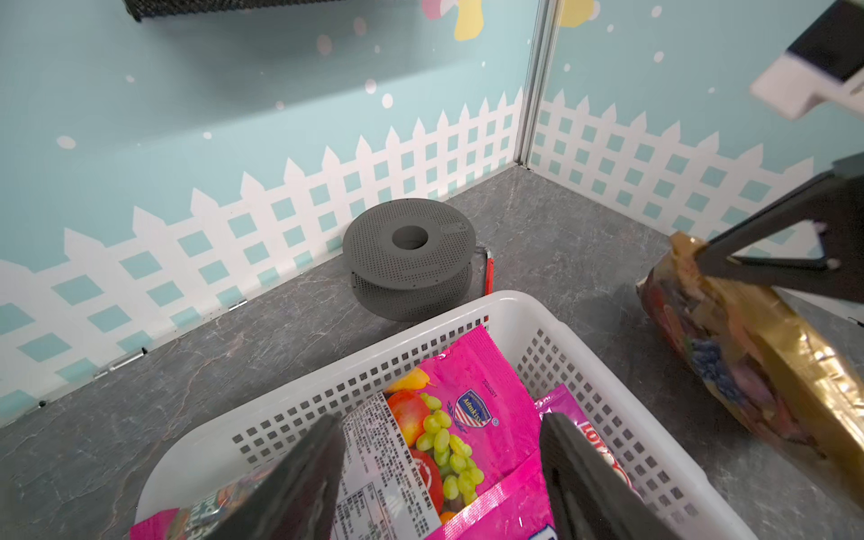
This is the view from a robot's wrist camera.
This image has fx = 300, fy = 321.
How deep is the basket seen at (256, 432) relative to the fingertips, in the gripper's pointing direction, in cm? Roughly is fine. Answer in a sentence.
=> The remaining forward travel before the fingers are even with the basket seen at (256, 432) is 10 cm.
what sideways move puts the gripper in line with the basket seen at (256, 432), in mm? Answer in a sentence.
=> In the left-right direction, the basket seen at (256, 432) is displaced from the claw by 147 mm left.
